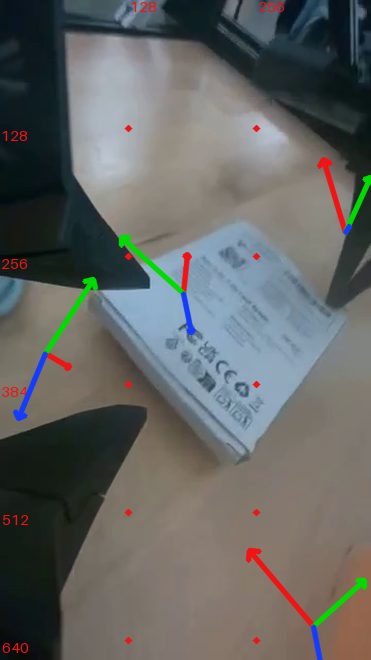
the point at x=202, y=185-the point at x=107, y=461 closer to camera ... the point at x=107, y=461
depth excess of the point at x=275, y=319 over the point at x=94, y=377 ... 33 millimetres
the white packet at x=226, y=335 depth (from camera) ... 148 millimetres
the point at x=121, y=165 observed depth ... 212 millimetres
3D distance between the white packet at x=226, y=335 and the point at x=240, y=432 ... 42 millimetres
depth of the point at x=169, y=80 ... 310 millimetres
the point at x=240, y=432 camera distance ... 125 millimetres
